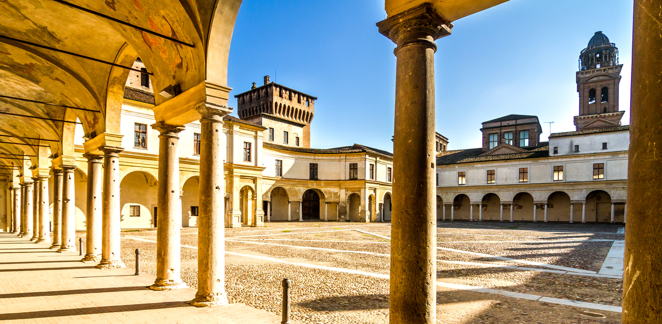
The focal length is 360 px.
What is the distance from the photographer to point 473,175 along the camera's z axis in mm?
42875

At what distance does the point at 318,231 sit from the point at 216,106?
19876 mm

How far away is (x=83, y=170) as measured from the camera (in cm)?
2217

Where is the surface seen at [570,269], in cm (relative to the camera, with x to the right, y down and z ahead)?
(713, 320, 1061)

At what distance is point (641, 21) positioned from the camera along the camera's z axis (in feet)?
6.77

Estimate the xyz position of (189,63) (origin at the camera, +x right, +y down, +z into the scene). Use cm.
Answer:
(-252, -176, 637)

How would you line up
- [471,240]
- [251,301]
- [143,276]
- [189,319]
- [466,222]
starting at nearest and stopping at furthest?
[189,319]
[251,301]
[143,276]
[471,240]
[466,222]

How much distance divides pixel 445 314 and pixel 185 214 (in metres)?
26.4

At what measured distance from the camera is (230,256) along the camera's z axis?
12898 mm

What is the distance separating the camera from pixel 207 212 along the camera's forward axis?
5820 mm

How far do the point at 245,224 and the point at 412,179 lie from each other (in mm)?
29493

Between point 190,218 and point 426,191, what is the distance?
29.0 meters

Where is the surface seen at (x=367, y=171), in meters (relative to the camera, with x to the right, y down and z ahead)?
(4.14, 1.09, 40.00)

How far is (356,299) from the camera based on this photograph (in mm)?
7184

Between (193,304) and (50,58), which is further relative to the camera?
(50,58)

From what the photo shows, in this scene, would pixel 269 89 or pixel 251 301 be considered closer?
pixel 251 301

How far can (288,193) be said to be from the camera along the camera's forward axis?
3719 centimetres

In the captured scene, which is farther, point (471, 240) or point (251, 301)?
point (471, 240)

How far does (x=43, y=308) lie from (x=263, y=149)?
92.4 feet

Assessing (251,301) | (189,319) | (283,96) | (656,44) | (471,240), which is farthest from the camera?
(283,96)

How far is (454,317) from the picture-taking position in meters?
6.08

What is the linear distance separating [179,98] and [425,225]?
17.4ft

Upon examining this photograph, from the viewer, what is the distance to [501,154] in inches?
1677
